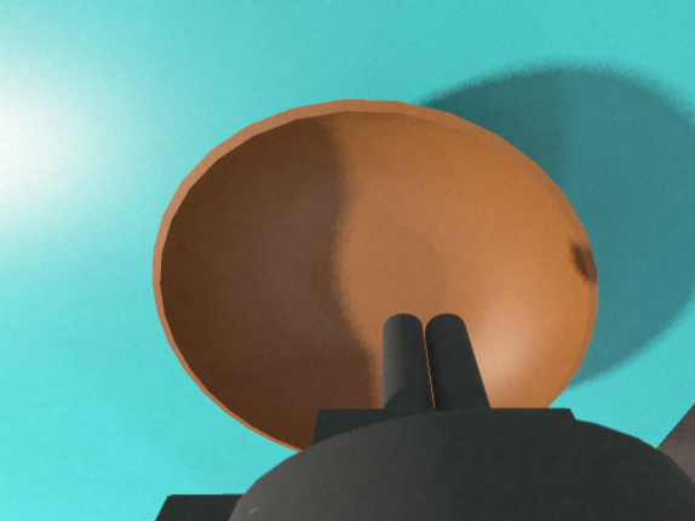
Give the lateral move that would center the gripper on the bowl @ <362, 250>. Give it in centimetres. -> 2.2 cm left
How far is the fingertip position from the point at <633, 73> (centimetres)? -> approximately 12.7 cm
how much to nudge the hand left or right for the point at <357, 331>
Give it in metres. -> 0.026 m left
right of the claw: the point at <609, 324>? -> yes
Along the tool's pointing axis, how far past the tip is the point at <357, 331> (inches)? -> approximately 3.0 in
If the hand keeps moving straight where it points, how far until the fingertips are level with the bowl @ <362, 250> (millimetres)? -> approximately 78 mm
